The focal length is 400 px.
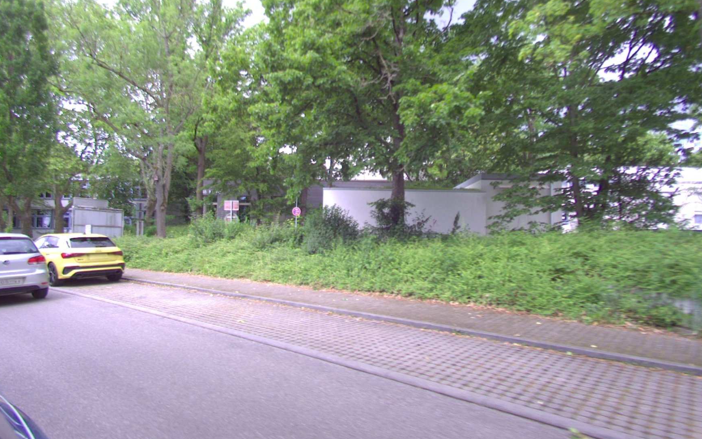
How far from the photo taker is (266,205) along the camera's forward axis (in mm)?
32008

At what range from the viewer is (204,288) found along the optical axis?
976 cm

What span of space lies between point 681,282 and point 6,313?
36.1ft

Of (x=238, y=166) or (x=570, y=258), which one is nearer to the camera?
(x=570, y=258)

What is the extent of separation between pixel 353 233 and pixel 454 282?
562 centimetres

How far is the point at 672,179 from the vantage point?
9.36 metres

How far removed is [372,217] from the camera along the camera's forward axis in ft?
52.7

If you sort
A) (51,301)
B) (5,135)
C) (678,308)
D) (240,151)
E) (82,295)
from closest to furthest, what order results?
(678,308)
(51,301)
(82,295)
(5,135)
(240,151)

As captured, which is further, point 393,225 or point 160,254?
point 160,254

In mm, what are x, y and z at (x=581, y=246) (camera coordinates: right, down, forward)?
(4454, 512, 7857)

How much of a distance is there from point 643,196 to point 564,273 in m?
5.49

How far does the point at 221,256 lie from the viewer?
13654 mm

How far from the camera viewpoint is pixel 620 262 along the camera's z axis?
6874 millimetres

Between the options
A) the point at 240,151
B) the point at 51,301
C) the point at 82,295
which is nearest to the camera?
the point at 51,301

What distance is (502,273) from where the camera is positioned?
25.2ft

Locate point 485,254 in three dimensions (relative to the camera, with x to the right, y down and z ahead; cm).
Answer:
(293, 75, 883)

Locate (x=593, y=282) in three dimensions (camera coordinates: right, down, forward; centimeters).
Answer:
(388, 97, 650)

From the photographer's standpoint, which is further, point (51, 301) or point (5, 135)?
point (5, 135)

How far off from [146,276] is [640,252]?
1275 centimetres

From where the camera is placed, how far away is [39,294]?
27.6 feet

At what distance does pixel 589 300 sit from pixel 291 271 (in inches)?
277

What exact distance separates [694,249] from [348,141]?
24.5 ft

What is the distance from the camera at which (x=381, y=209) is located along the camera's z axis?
16057 millimetres
